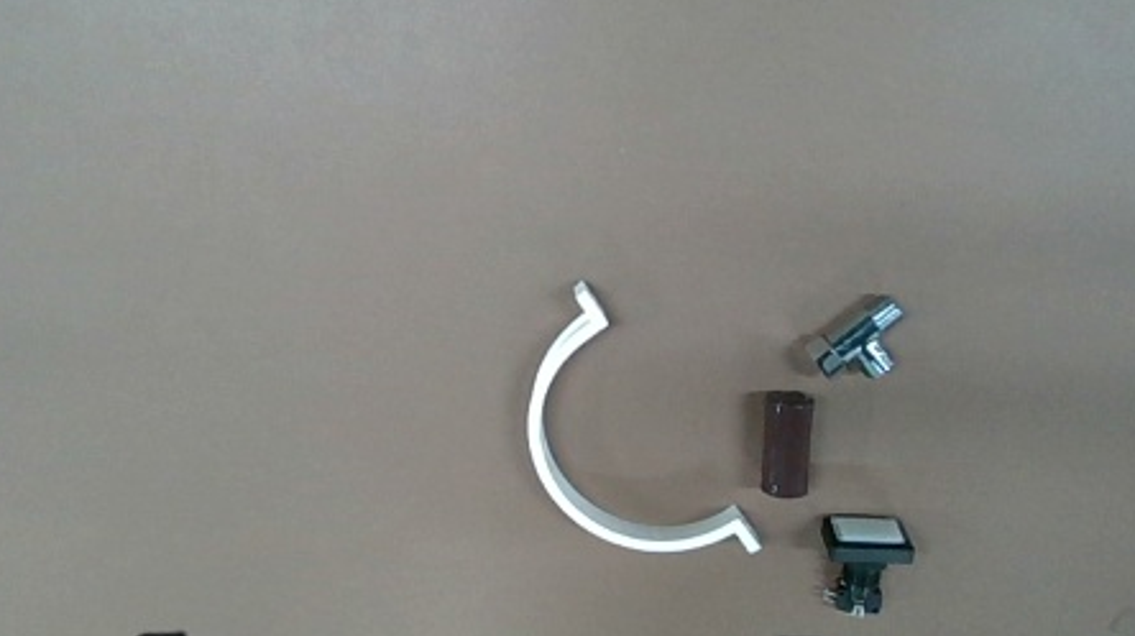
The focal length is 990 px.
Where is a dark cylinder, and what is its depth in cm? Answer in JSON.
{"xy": [788, 412], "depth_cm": 59.4}
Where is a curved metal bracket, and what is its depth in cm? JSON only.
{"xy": [727, 524], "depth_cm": 61.6}
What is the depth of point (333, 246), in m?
0.613
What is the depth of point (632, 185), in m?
0.593
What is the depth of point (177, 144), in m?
0.605
